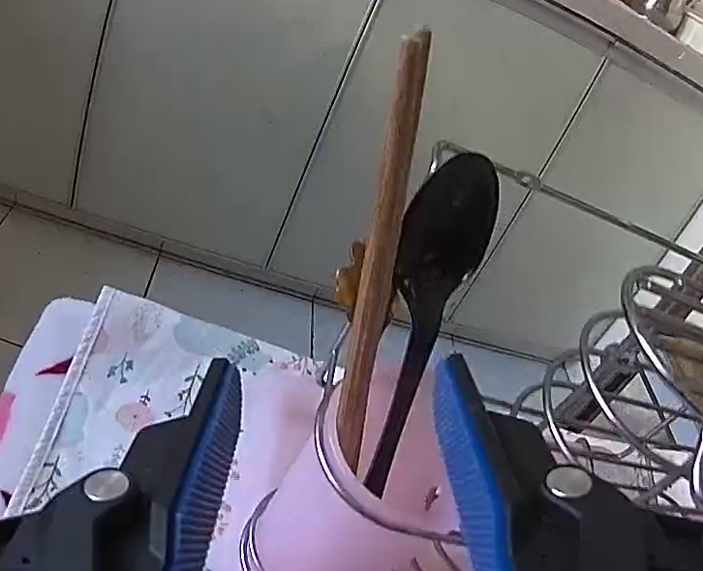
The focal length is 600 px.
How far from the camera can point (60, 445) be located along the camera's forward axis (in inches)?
11.54

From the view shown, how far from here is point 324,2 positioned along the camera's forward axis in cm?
83.3

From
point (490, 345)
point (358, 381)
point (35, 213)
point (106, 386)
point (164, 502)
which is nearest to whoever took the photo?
point (164, 502)

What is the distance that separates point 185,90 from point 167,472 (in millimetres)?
936

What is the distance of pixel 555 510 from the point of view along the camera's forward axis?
0.077 meters

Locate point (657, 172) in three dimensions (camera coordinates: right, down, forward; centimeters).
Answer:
(59.7, -20.7, 103.9)

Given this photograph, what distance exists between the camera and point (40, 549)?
6.4 cm

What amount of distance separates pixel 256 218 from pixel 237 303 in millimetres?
181

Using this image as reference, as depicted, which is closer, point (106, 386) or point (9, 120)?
point (106, 386)

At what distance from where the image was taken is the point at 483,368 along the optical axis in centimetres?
130.3

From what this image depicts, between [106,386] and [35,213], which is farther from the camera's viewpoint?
[35,213]

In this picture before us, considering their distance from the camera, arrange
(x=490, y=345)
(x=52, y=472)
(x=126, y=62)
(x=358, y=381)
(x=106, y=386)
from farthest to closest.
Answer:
(x=490, y=345) → (x=126, y=62) → (x=106, y=386) → (x=52, y=472) → (x=358, y=381)

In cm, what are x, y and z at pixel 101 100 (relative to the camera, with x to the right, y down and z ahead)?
(-42.9, -31.0, 92.0)

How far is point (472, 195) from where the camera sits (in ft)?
0.577

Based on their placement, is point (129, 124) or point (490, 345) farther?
point (490, 345)

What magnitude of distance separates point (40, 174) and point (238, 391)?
1082mm

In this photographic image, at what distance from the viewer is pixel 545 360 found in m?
1.391

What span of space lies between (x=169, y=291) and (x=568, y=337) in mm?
891

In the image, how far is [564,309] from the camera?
126.8 cm

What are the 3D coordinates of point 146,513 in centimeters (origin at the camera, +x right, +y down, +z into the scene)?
(-2.9, 3.3, 7.7)

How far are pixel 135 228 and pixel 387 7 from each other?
0.630 meters

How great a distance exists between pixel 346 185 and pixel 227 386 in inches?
37.55

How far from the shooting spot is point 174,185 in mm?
1038
